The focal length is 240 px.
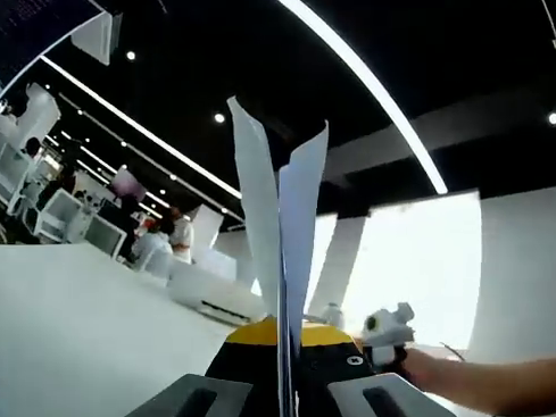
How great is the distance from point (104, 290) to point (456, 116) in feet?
9.05

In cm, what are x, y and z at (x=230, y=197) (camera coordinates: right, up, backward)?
(-113.5, 27.0, -564.4)

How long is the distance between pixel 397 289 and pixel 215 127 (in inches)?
134.53

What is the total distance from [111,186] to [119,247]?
1015 mm

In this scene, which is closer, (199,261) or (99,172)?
(199,261)

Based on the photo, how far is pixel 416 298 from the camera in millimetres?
2198

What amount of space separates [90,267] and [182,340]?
331 mm

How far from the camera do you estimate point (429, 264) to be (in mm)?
2285

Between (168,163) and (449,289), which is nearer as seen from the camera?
(449,289)

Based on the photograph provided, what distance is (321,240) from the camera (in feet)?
13.23

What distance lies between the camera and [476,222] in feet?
6.53

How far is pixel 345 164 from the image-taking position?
10.319 ft

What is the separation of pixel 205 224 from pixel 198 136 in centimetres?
263.7

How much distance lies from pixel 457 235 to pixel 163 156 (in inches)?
219.12

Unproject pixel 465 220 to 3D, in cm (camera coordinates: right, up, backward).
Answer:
(214.6, -14.4, -213.1)

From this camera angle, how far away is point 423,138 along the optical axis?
2214 millimetres

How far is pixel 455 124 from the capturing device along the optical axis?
185.3 centimetres

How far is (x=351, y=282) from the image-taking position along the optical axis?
3.08 metres

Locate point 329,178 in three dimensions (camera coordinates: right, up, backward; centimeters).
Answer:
(78.6, 45.5, -362.0)

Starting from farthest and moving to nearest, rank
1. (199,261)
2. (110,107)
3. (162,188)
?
(162,188) > (110,107) > (199,261)

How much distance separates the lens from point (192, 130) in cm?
372.5

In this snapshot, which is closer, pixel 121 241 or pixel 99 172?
pixel 121 241

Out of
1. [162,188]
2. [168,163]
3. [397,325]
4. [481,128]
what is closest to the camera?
[397,325]
